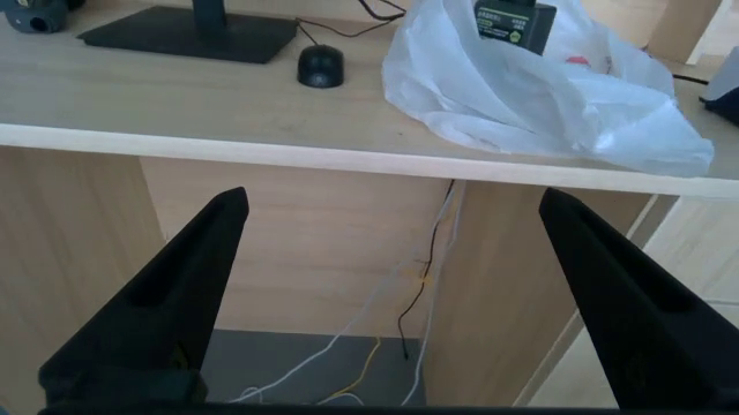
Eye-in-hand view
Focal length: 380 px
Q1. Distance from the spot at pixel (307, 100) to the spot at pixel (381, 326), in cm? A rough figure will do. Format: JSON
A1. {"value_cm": 95}

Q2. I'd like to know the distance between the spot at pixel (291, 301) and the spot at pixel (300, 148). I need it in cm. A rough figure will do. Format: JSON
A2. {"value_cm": 92}

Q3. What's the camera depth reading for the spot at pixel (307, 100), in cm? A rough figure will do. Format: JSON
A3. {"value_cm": 37}

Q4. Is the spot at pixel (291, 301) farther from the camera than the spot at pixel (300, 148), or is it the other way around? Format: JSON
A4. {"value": "spot at pixel (291, 301)"}

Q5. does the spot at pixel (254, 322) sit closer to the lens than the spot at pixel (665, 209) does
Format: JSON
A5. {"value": false}

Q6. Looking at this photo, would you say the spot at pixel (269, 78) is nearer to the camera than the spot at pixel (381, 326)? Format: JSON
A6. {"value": true}

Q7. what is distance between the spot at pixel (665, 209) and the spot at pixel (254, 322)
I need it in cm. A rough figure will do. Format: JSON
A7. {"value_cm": 113}

